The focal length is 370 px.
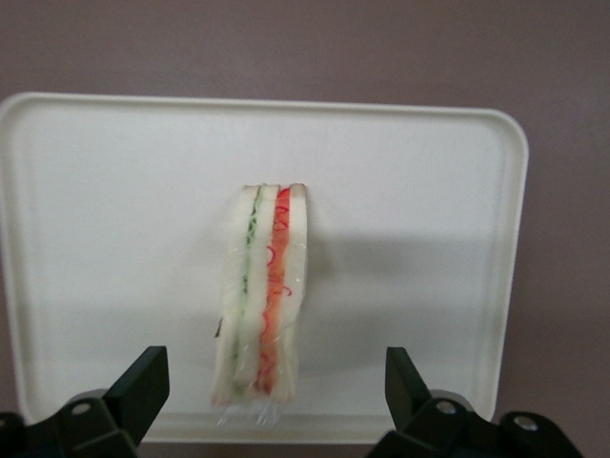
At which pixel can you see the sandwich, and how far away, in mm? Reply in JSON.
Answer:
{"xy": [265, 297], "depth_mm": 213}

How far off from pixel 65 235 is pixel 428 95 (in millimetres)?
286

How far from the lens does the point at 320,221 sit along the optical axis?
27.7 cm

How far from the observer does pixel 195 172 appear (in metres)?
0.269

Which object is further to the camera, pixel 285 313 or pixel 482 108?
pixel 482 108

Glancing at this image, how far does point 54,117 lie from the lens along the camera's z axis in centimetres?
25.9

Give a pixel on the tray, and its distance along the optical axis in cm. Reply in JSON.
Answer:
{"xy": [114, 239], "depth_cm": 27.5}

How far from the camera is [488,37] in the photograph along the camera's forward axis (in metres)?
0.259

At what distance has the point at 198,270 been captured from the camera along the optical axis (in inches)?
11.07

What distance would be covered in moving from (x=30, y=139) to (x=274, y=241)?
193mm

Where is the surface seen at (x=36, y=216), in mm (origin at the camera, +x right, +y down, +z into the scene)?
(-200, -13, 271)

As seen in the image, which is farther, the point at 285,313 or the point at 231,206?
the point at 231,206

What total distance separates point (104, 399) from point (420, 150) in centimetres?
24.2

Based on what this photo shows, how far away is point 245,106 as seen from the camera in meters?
0.262

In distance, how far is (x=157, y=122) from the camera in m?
0.262

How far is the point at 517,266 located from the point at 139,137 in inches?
11.83

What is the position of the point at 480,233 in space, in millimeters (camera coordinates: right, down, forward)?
(133, -1, 282)

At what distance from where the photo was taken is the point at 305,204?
255mm

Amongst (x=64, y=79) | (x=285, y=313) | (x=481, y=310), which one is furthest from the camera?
(x=481, y=310)
